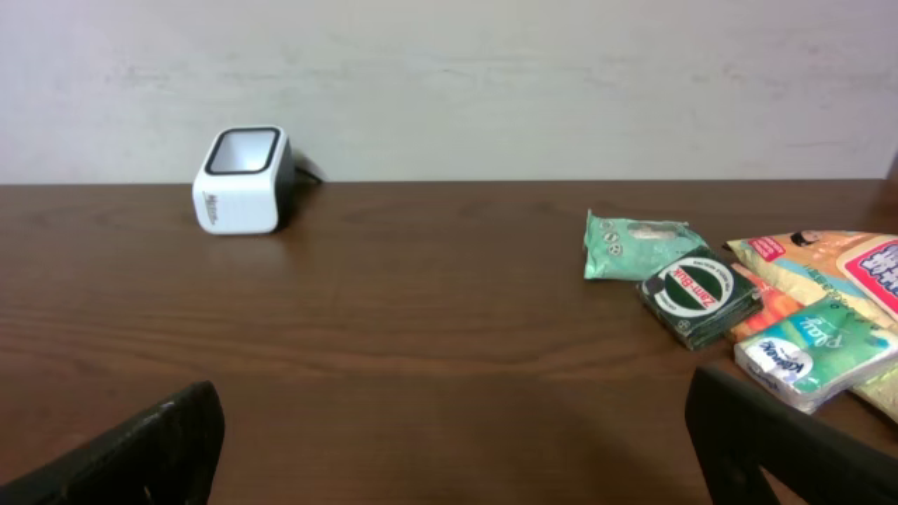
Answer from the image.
> My fingers vs the green pouch seen at (632, 246): how far apart, left to right? Answer in a sentence.
The lateral move that lines the hand up with the green pouch seen at (632, 246) is 16.7 centimetres to the right.
> Depth reading at the green pouch seen at (632, 246)? Answer in a sentence.
The distance from the camera to the green pouch seen at (632, 246) comes out to 41.0 centimetres.
> does the gripper need to shift left to line up with the round label seen at (696, 292)
Yes or no?
No
> remaining end effector advance to the round label seen at (696, 292)? Answer in a sentence.
The forward offset of the round label seen at (696, 292) from the gripper's fingertips along the gripper's pointing direction is 23.4 centimetres.
